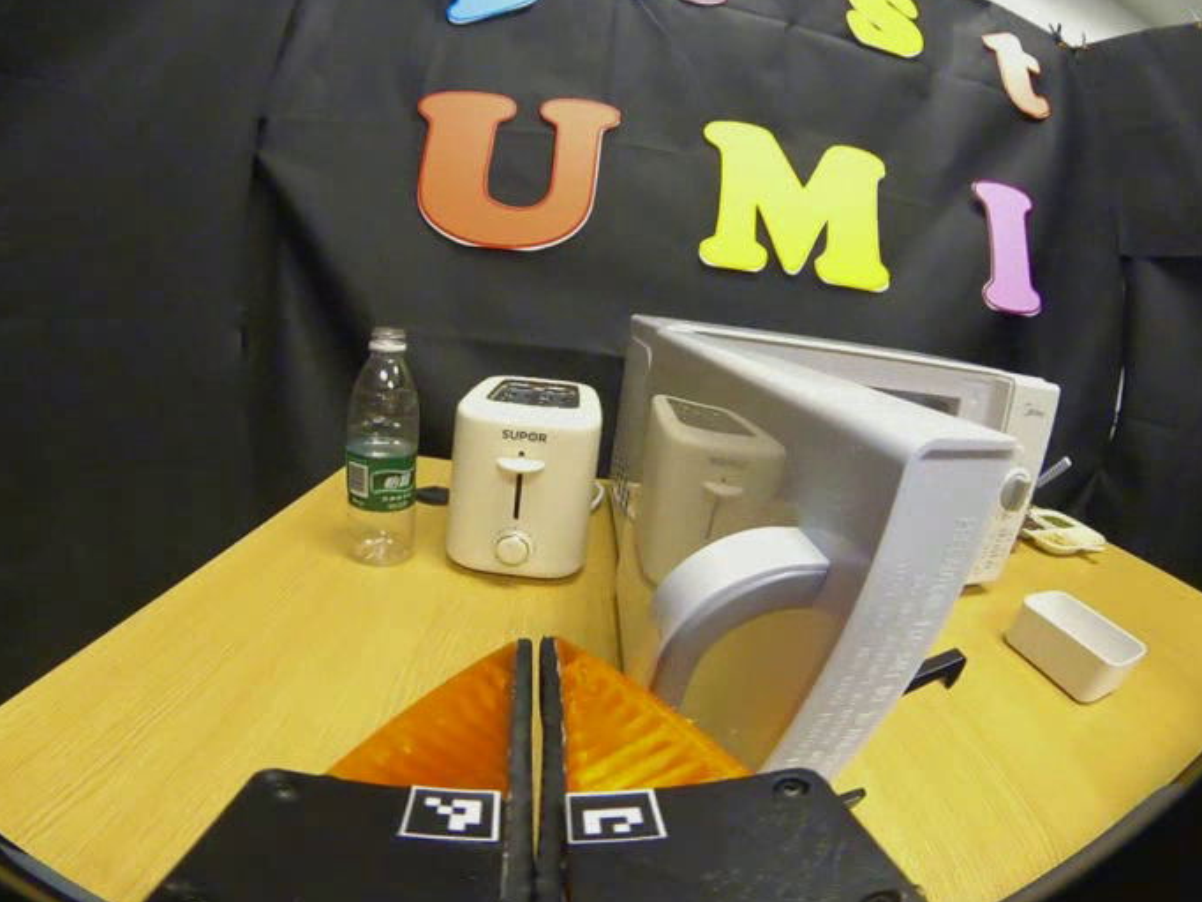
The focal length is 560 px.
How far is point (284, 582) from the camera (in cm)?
39.1
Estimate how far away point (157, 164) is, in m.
0.540
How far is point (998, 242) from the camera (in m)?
0.761
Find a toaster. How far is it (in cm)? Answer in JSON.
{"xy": [526, 497], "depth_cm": 43.6}
